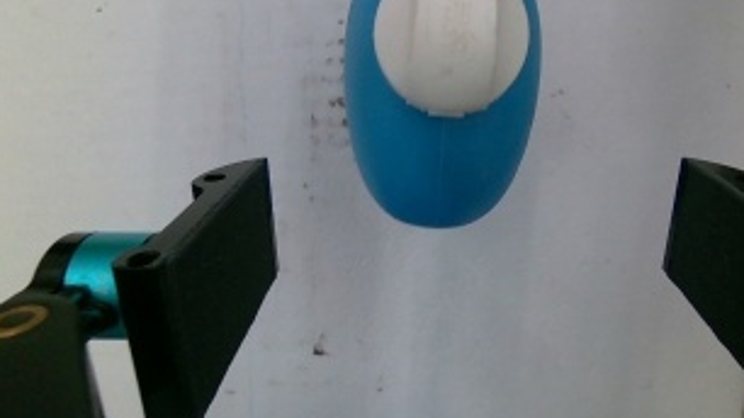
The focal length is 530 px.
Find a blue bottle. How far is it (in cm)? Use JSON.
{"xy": [441, 71], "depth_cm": 10.6}
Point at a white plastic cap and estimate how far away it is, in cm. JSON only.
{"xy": [453, 20], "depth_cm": 10.1}
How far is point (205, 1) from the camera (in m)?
0.29
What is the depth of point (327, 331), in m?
0.31
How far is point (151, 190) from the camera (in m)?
0.30
